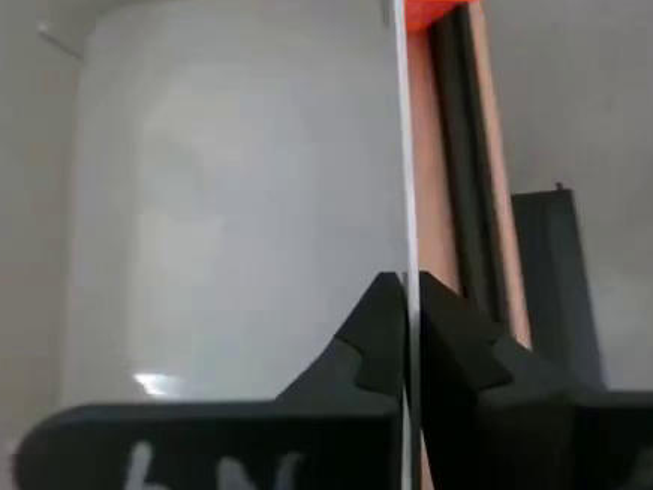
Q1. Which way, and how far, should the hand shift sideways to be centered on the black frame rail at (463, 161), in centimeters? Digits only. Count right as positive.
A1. 4.2

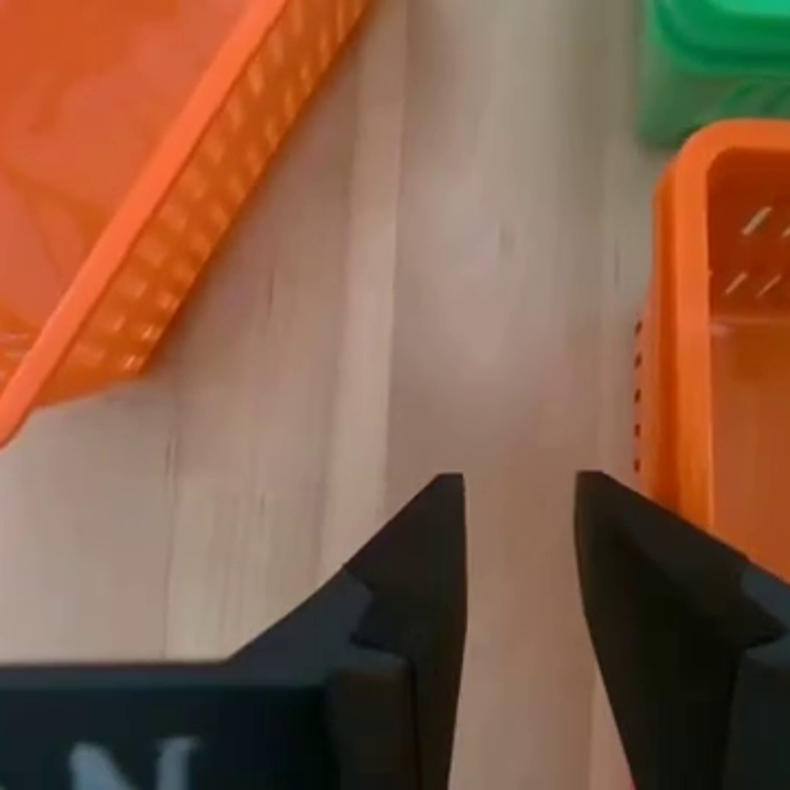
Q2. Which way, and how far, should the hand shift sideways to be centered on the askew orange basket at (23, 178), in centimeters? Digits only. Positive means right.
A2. -11.1

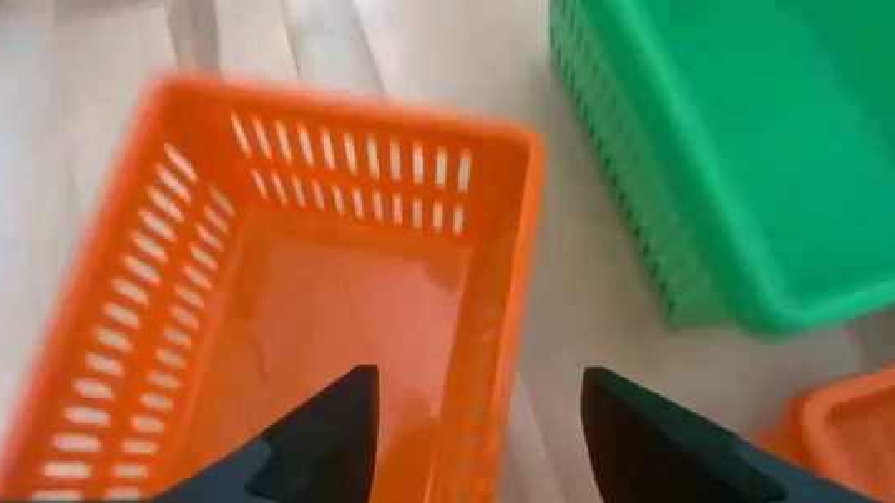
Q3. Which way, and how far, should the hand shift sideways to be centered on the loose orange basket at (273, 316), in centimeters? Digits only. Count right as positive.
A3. -6.8

